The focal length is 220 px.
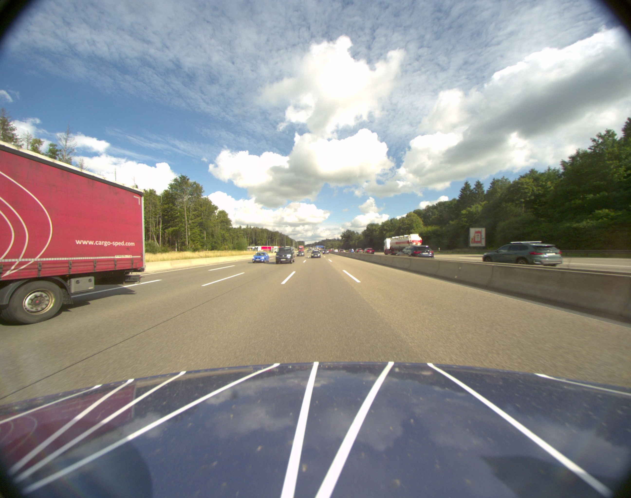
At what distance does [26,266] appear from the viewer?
4.94 metres

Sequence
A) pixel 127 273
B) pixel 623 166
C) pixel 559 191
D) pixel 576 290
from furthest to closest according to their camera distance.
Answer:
1. pixel 559 191
2. pixel 623 166
3. pixel 127 273
4. pixel 576 290

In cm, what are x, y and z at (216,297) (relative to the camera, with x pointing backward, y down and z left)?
(-814, 171, 370)

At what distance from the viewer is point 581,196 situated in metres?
37.8

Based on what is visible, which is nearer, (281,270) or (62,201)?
(62,201)

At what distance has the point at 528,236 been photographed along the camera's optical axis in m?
35.5

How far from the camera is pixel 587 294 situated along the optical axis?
202 inches

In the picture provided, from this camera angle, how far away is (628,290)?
449 cm

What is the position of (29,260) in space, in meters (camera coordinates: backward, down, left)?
(-4.98, 0.21, 6.45)

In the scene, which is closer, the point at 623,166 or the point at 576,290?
the point at 576,290

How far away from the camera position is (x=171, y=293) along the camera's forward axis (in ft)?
30.4

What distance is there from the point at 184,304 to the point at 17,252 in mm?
3694

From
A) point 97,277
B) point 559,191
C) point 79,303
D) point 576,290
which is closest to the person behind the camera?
point 576,290

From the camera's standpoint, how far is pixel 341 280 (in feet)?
36.6

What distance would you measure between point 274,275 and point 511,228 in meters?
45.2

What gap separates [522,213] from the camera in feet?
156

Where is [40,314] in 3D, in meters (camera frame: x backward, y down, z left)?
(-5.27, 1.50, 6.57)

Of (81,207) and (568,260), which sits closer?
(81,207)

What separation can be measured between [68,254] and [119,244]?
1.54 m

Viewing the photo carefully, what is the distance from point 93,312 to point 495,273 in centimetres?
1312

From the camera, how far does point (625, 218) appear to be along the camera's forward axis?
993 inches

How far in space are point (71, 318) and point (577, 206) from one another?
54.3 m

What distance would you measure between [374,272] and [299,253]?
42079 mm
